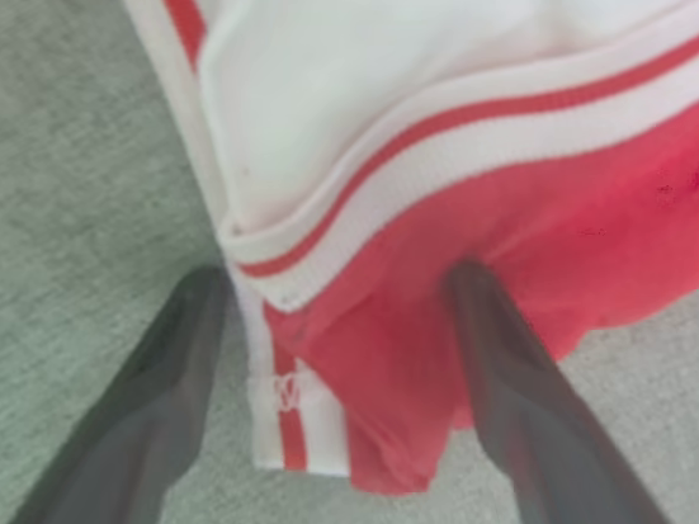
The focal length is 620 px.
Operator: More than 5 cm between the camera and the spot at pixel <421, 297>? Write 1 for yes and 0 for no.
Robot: 1
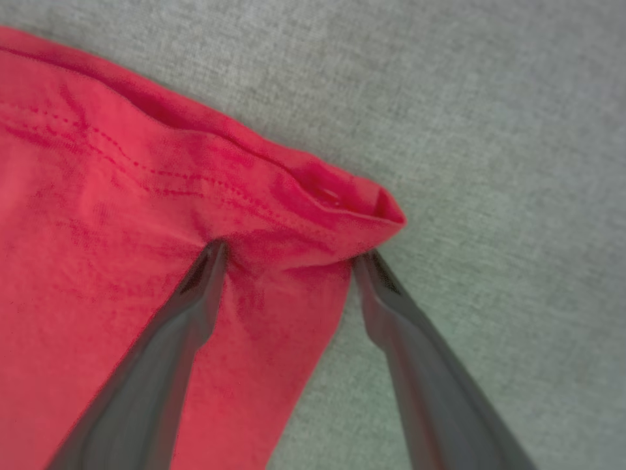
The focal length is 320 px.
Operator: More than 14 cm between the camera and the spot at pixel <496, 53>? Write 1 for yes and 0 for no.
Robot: 0
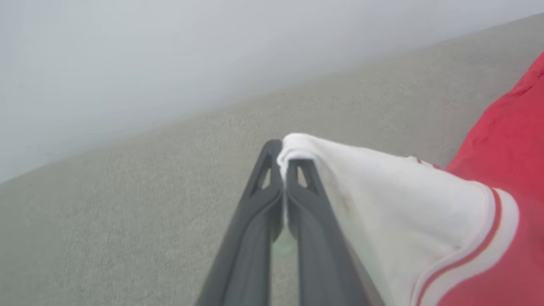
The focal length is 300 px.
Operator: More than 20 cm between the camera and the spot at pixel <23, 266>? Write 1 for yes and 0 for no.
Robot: 1
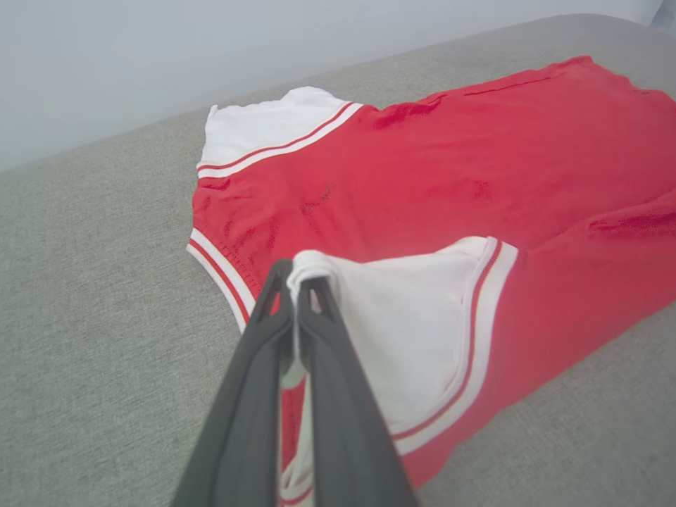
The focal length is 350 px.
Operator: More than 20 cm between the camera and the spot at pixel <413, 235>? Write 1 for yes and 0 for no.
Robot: 1
